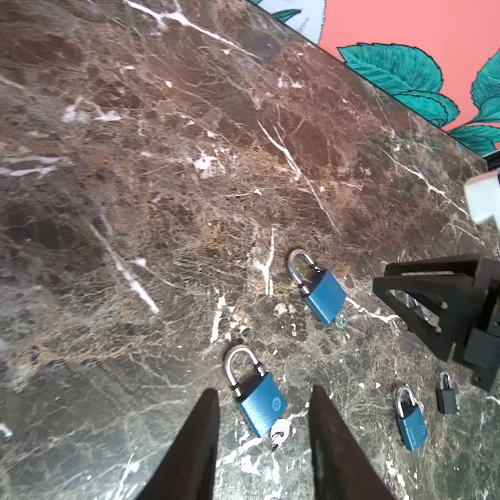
Q1. Reading the picture like a line of English text, which of the blue padlock located at [325, 296] or the black padlock located at [447, 396] would you reach first?
A1. The blue padlock.

Q2. Drawing a vertical line through the blue padlock located at [325, 296], how many of the black padlock located at [447, 396] and the blue padlock located at [325, 296] lie strictly to its right in the picture: none or one?
A2. One.

Q3. With scissors working down from the picture's top, which of the blue padlock located at [325, 296] or the black padlock located at [447, 396] do they reach first?
A3. The blue padlock.

